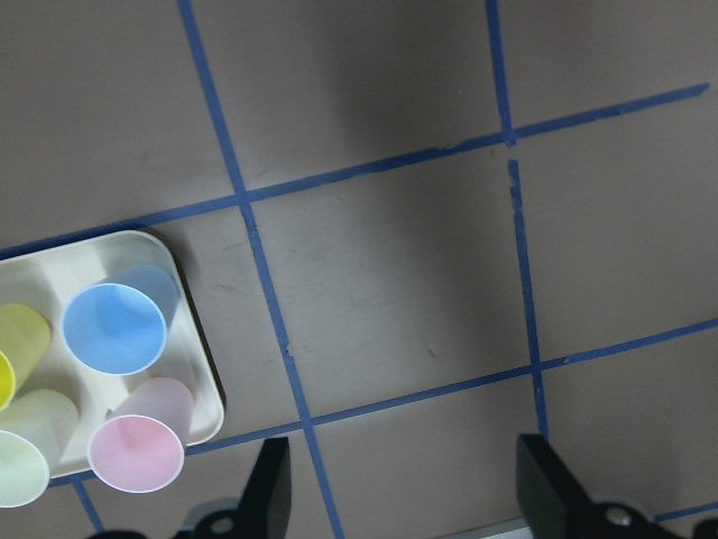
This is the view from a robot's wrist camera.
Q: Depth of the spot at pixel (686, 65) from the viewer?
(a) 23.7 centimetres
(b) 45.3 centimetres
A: (b) 45.3 centimetres
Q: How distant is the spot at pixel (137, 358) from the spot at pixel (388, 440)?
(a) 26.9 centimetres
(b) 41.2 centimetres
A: (a) 26.9 centimetres
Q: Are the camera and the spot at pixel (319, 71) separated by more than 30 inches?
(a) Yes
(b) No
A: (b) No
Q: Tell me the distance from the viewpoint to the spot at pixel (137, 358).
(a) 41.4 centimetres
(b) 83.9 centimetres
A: (a) 41.4 centimetres
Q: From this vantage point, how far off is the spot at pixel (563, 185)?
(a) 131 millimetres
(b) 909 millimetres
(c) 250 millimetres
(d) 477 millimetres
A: (d) 477 millimetres
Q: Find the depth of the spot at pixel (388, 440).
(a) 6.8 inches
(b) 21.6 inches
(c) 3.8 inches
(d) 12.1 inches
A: (b) 21.6 inches
